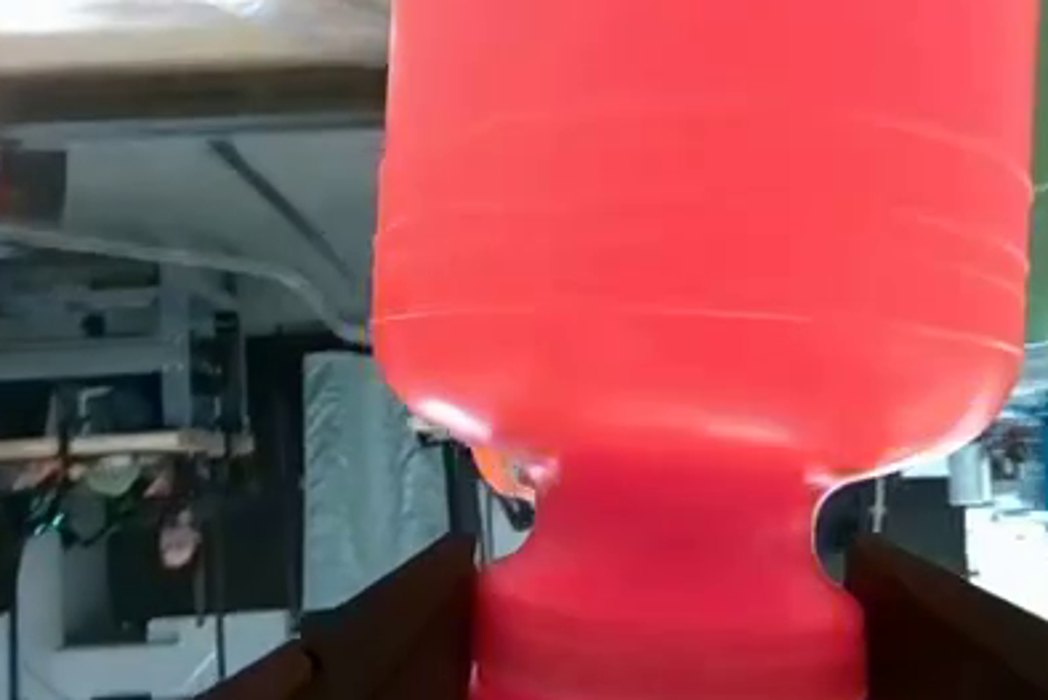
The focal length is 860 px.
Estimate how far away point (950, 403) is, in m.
0.09
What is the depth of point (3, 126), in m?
0.35
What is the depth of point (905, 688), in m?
0.09
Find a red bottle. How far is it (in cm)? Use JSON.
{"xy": [711, 187], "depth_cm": 7.7}
